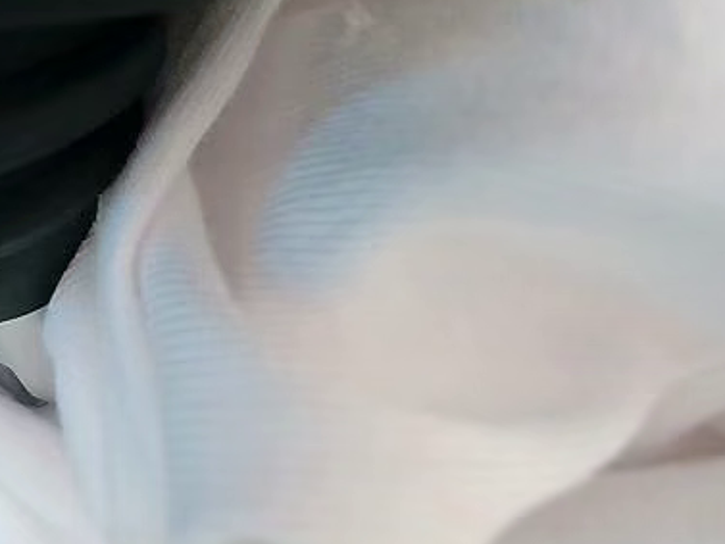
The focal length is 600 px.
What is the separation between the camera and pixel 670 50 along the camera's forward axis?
7.1 cm

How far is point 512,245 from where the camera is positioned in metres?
0.080

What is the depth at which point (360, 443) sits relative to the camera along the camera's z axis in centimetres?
8.9

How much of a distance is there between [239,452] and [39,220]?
0.139 ft

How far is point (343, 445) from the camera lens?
88mm

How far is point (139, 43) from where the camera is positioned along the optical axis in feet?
0.214

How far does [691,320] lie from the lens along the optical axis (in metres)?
0.084

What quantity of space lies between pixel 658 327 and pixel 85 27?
0.254ft

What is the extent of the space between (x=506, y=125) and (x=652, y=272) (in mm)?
27

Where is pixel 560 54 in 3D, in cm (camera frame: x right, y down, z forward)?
(2.1, -2.4, 7.0)

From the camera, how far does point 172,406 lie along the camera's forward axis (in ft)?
0.271

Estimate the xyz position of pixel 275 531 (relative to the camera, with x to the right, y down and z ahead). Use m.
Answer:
(-0.013, 0.039, 0.091)

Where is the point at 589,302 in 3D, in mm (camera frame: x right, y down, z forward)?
(29, 4, 84)

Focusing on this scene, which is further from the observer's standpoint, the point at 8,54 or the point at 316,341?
the point at 316,341

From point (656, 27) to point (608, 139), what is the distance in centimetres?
1.2

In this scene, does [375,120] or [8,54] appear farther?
[375,120]

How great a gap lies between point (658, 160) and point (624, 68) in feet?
0.037

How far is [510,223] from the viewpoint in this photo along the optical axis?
3.10 inches

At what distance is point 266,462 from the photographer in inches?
3.42

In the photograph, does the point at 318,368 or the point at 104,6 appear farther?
the point at 318,368

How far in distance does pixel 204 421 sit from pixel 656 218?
0.063 metres
